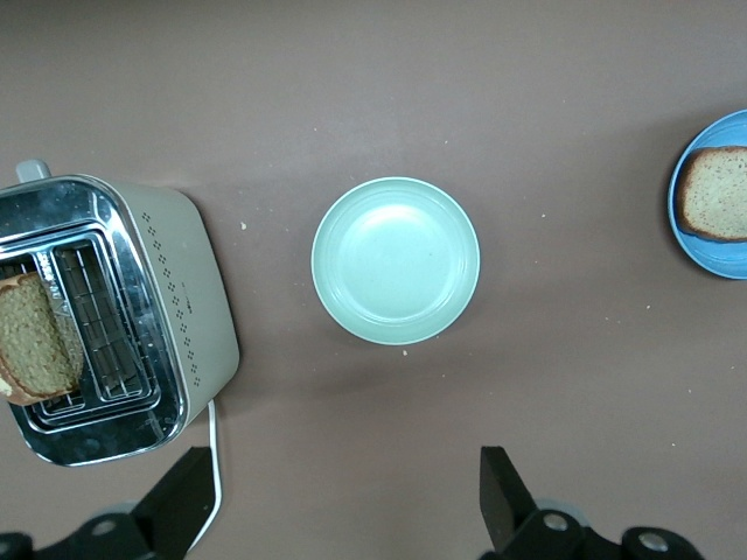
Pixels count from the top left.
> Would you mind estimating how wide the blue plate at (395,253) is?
19.7cm
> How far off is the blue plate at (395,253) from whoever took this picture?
54.7cm
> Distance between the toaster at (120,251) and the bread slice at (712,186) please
62.3cm
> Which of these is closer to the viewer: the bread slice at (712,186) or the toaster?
The toaster
